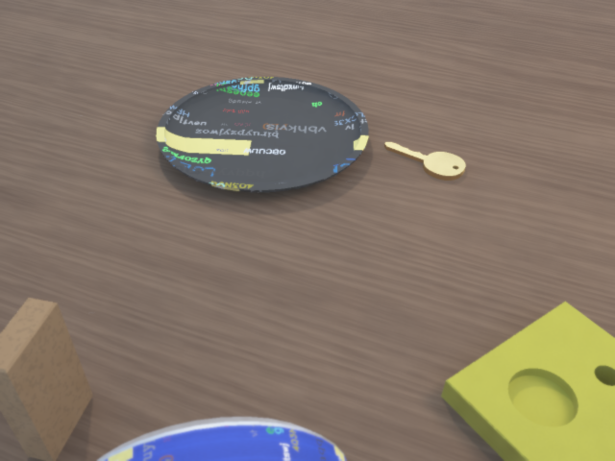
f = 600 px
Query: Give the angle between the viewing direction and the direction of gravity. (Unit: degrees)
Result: 49 deg
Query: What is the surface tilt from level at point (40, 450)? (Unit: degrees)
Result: 90 deg
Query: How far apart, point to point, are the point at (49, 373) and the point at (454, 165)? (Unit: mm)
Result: 262 mm
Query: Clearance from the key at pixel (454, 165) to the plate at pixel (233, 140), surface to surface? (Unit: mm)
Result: 13 mm
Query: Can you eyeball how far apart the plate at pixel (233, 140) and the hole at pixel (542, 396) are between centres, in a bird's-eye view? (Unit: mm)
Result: 240 mm
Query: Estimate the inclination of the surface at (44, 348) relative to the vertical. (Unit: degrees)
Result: 0 deg
